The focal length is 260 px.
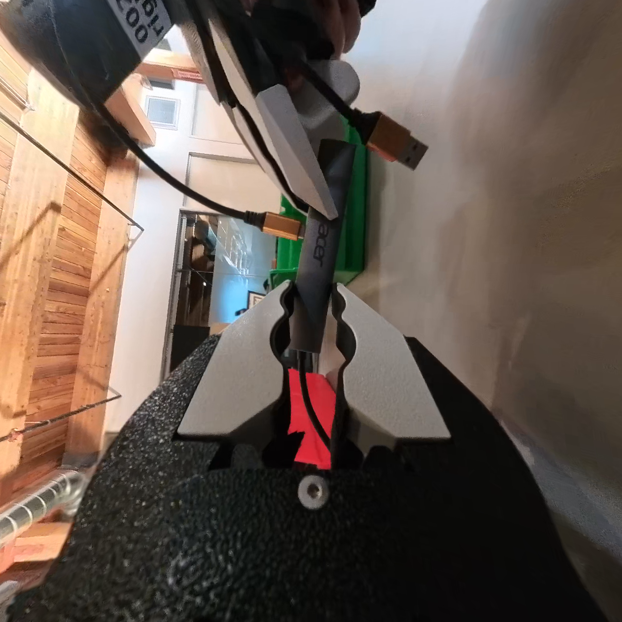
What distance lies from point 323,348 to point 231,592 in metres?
0.464

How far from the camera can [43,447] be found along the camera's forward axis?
9.994 feet

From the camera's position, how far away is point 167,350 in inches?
151.24

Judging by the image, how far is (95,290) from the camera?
3.632 meters

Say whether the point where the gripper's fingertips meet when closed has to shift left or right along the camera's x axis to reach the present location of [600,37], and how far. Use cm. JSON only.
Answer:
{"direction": "right", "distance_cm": 8.4}

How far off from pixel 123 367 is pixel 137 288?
1143 mm

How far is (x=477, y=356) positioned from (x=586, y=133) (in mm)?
82

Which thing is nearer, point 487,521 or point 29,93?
point 487,521

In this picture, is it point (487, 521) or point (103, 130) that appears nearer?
point (487, 521)

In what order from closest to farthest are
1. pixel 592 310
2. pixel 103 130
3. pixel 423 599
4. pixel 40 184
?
pixel 423 599
pixel 592 310
pixel 40 184
pixel 103 130

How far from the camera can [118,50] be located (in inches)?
5.93

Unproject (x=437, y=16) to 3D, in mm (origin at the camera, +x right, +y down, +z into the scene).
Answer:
(82, -190, 169)

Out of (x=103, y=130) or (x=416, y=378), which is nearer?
(x=416, y=378)

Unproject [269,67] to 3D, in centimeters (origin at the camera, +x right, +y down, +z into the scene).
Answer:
(-1.9, -11.1, 12.0)

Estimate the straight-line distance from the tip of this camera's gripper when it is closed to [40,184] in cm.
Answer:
377.0

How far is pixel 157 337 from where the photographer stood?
148.31 inches

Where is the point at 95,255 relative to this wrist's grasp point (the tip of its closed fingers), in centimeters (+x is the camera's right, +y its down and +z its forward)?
(-303.8, -76.9, 353.0)

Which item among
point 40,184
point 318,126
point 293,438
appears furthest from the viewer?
point 40,184

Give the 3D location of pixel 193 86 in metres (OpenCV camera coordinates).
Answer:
(-1.896, -3.627, 4.226)

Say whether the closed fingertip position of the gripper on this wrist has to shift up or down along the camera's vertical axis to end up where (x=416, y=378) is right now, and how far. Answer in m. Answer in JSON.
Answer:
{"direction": "down", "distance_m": 0.036}

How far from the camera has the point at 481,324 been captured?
114 millimetres

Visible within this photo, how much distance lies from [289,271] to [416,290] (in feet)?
0.467

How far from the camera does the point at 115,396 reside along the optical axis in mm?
3601

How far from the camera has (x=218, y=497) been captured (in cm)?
4.9

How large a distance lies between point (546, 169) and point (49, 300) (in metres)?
4.259

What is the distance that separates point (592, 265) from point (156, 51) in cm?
432.3

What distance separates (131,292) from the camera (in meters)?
3.786
